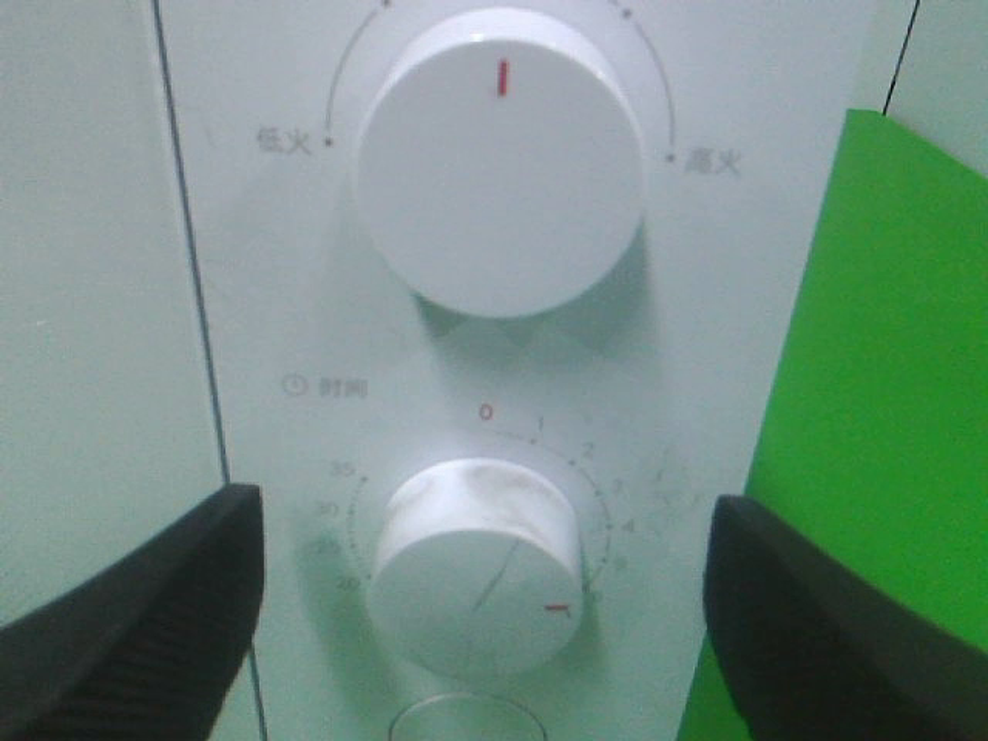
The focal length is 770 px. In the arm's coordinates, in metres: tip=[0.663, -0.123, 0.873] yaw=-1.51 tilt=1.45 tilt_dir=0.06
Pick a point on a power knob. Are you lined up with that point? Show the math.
Power knob: pixel (497, 162)
Going straight down, the gripper lands at: (496, 542)
Offset right in the image ≈ -0.004 m
Offset up in the image ≈ 0.000 m
Image right, in the arm's axes = (cos(yaw), sin(yaw)) = (cos(-1.51), sin(-1.51)) = (0.061, -0.998)
Image up, in the arm's axes = (-sin(yaw), cos(yaw)) = (0.998, 0.061)
Move = offset right · image right + offset up · image up = -0.004 · (0.061, -0.998) + 0.000 · (0.998, 0.061) = (0.000, 0.004) m
New position = tip + move = (0.663, -0.123) + (0.000, 0.004) = (0.663, -0.119) m
Length of the move = √(0.000² + 0.004²) = 0.004 m
Lined up (within 0.02 m)? 0.004 < 0.02, so yes
